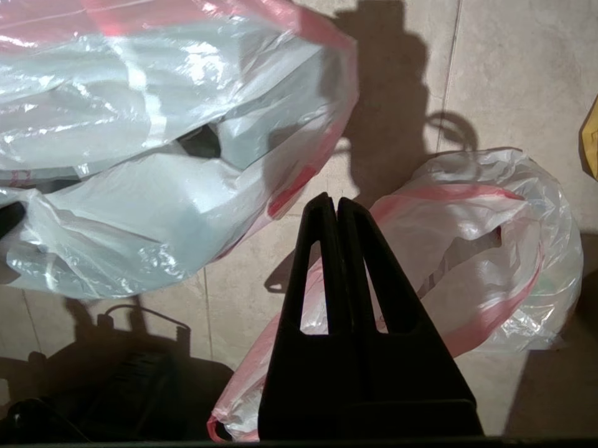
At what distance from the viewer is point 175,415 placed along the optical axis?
611 millimetres

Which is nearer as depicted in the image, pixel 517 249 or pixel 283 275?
pixel 517 249

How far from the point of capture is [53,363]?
2.267 ft

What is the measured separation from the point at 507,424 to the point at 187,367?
0.510m

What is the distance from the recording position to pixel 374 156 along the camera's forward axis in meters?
0.496

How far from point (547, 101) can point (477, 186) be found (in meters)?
0.133

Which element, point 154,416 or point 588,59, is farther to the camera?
point 154,416

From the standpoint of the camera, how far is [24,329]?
67.4cm

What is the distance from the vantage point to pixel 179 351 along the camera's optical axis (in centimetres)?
62.7

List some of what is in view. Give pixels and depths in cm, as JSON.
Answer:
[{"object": "full trash bag", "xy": [485, 261], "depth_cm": 39.5}]

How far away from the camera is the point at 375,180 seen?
506mm

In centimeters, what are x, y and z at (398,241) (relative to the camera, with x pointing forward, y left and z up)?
(45.1, -11.1, -2.0)

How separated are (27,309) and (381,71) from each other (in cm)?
65.0

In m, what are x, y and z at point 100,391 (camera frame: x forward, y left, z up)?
(0.575, 0.283, -0.239)

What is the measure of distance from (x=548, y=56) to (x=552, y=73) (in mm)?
19

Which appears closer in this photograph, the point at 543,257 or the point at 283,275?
the point at 543,257

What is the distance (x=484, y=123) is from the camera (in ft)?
1.533

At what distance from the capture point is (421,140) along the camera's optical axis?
0.482m
